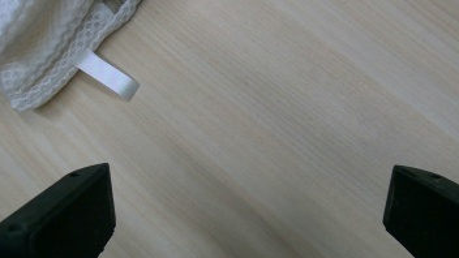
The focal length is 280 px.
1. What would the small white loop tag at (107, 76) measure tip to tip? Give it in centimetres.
That's around 3cm.
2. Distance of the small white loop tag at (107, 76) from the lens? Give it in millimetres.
144mm from the camera.
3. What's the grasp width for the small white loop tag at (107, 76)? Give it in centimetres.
It measures about 1cm.
